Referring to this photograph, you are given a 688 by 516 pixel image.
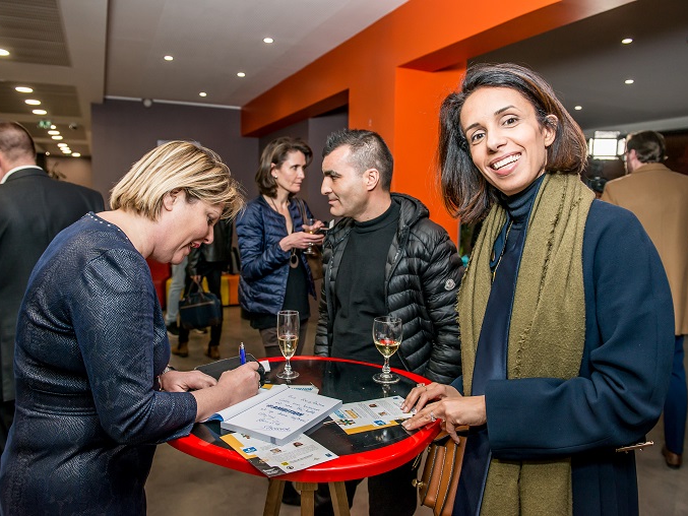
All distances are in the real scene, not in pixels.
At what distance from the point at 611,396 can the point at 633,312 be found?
0.17 metres

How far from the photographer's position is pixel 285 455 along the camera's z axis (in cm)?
115

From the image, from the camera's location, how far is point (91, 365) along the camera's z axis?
107 cm

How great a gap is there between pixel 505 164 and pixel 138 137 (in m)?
9.00

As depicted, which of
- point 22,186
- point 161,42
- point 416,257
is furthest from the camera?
point 161,42

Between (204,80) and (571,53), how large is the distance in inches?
195

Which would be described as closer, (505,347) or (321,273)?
(505,347)

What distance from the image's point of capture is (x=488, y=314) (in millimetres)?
1256

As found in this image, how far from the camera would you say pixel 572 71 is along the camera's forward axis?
7.12 m

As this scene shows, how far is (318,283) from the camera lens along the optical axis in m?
6.82

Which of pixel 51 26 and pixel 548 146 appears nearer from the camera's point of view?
pixel 548 146

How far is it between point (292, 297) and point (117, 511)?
1.91m

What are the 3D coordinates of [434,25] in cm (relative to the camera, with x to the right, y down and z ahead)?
(71, -183, 411)

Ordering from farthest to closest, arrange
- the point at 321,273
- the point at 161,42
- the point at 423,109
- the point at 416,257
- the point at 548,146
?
the point at 161,42, the point at 423,109, the point at 321,273, the point at 416,257, the point at 548,146

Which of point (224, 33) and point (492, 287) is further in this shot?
point (224, 33)

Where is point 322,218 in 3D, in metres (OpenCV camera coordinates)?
(-0.31, -0.58, 7.67)

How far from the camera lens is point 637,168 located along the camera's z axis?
3366 millimetres

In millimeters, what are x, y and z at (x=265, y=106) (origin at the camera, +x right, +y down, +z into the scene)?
(-1232, -2391, 8203)

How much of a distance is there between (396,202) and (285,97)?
5.60m

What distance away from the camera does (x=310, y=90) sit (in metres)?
6.44

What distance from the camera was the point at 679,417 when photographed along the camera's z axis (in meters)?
3.04

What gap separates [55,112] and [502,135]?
35.9 feet

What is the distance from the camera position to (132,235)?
125cm
